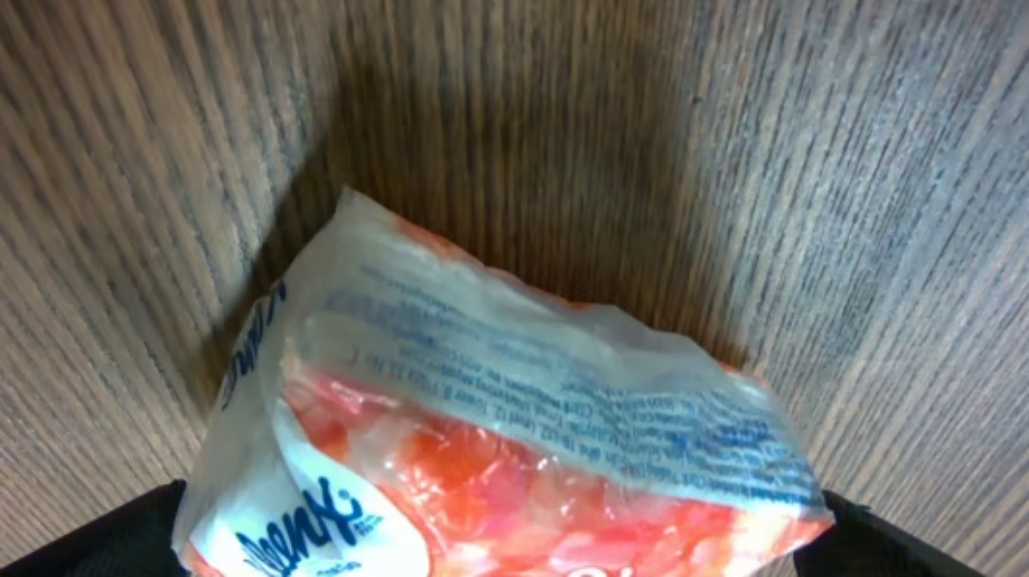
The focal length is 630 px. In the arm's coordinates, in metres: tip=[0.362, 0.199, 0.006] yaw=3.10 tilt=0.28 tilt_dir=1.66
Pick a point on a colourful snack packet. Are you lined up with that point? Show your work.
Colourful snack packet: pixel (495, 467)
Going straight down, the gripper lands at: (495, 515)
Gap right in the picture ≈ 0.000 m
Gap up in the picture ≈ 0.029 m
Picture right, in the arm's axes = (cos(yaw), sin(yaw)) = (cos(3.10), sin(3.10)) = (-0.999, 0.042)
Picture up, in the arm's axes = (-sin(yaw), cos(yaw)) = (-0.042, -0.999)
Move = gap right × picture right + gap up × picture up = 0.000 × (-0.999, 0.042) + 0.029 × (-0.042, -0.999) = (-0.001, -0.029) m
New position = tip + move = (0.362, 0.199) + (-0.001, -0.029) = (0.361, 0.170) m
Length of the move = √((-0.001)² + (-0.029)²) = 0.029 m
Lined up (within 0.02 m)? 0.029 ≥ 0.02, so no
